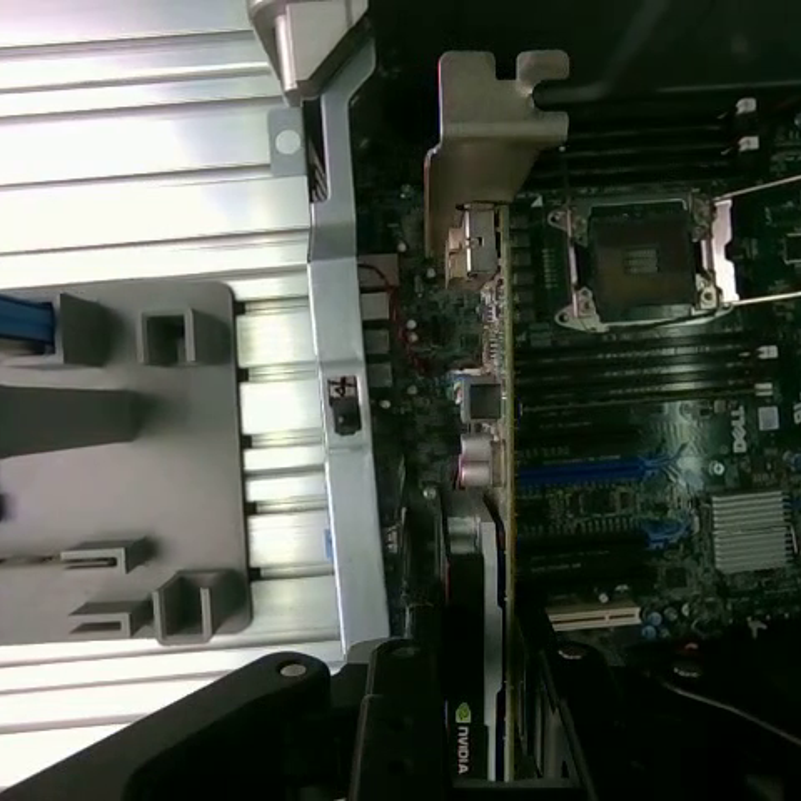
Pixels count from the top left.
**width of the finned heatsink?
[1] 1.5 centimetres
[2] 4.5 centimetres
[3] 2.6 centimetres**
[2] 4.5 centimetres

